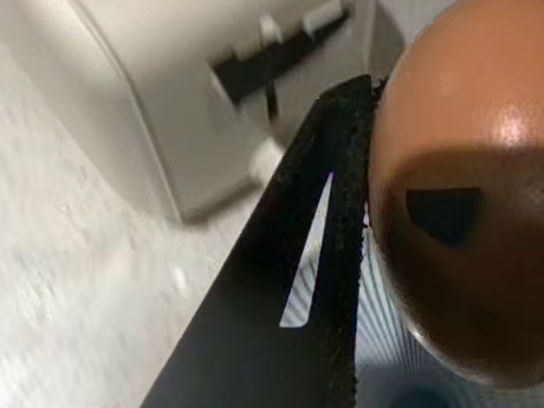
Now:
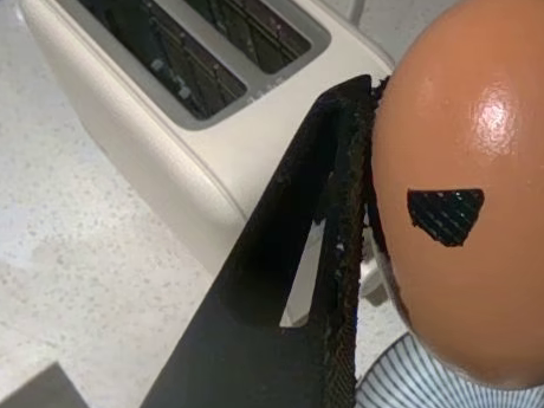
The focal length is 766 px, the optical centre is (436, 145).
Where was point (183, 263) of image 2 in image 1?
[42, 120]
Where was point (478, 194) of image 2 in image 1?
moved
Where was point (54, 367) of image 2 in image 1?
out of view
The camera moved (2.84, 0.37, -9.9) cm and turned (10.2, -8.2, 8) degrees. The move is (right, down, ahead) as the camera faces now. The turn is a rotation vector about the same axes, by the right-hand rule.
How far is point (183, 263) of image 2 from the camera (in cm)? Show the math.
Same point in image 1: (42, 120)
Lens distortion: small
Corrected for the turn = (42, 120) rotated by (-10.2, 8.2, -8) degrees = (177, 300)
Parallax in y = 300 − 263 = 37 px
Pixels from centre = 300 − 145 = 155 px
Depth = (focal length × move down − pixels from centre × move ahead) ÷ parallax = (766 × 0.37 − 155 × (-9.9)) ÷ 37 = (283.42 − (-1534.5)) ÷ 37 = 1817.92 ÷ 37 = 49.1 cm
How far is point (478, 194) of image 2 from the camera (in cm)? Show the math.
Same point in image 1: it moved, so can't triangulate
Depth ≈ 10.1 cm
